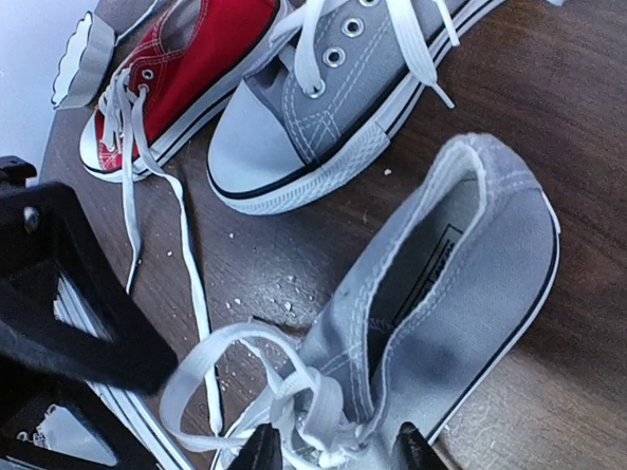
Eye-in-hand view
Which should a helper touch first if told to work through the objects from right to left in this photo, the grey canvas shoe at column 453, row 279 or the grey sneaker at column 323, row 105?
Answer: the grey canvas shoe
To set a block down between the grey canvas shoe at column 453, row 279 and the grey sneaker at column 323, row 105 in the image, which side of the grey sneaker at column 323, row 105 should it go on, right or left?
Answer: right
